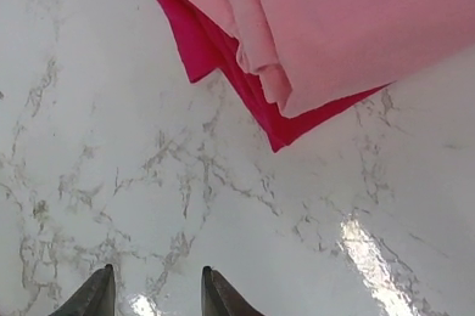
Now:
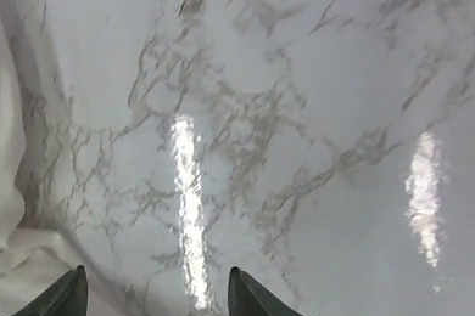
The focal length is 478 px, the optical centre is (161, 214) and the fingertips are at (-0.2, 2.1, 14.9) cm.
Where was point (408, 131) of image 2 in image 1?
[194, 227]
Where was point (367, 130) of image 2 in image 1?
[172, 237]
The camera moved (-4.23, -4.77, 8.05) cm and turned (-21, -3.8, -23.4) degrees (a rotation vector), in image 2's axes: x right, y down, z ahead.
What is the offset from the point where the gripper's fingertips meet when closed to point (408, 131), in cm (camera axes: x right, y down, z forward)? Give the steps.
Match in image 1: (194, 227)
Lens distortion: small
Without the rotation = (194, 227) rotated by (21, 3.8, 23.4) degrees = (257, 70)
Parallax in x = 257 − 408 = -151 px
Pixels from centre = 257 − 161 = 96 px
Depth = (focal length × move right − pixels from centre × move ahead) ÷ parallax = (478 × (-4.23) − 96 × 8.05) ÷ (-151) = (-2021.94 − 772.8) ÷ (-151) = -2794.74 ÷ (-151) = 18.5 cm
Right of the camera = (x − centre x) × depth ÷ focal length = (408 − 161) × 18.5 ÷ 478 = 9.6 cm
Down from the camera = (y − centre y) × depth ÷ focal length = (131 − 214) × 18.5 ÷ 478 = -3.2 cm
From the fingertips = (right, down, depth) − fingertips = (9.6, -3.2, 18.5) − (-0.2, 2.1, 14.9) = (9.8, -5.3, 3.6) cm
Between the fingers? no
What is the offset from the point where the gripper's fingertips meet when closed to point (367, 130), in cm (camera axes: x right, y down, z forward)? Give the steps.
Match in image 1: (172, 237)
Lens distortion: small
Without the rotation = (172, 237) rotated by (21, 3.8, 23.4) degrees = (231, 71)
Parallax in x = 231 − 367 = -136 px
Pixels from centre = 231 − 161 = 70 px
Depth = (focal length × move right − pixels from centre × move ahead) ÷ parallax = (478 × (-4.23) − 70 × 8.05) ÷ (-136) = (-2021.94 − 563.5) ÷ (-136) = -2585.44 ÷ (-136) = 19.0 cm
Right of the camera = (x − centre x) × depth ÷ focal length = (367 − 161) × 19.0 ÷ 478 = 8.2 cm
Down from the camera = (y − centre y) × depth ÷ focal length = (130 − 214) × 19.0 ÷ 478 = -3.3 cm
From the fingertips = (right, down, depth) − fingertips = (8.2, -3.3, 19.0) − (-0.2, 2.1, 14.9) = (8.4, -5.4, 4.1) cm
Between the fingers? no
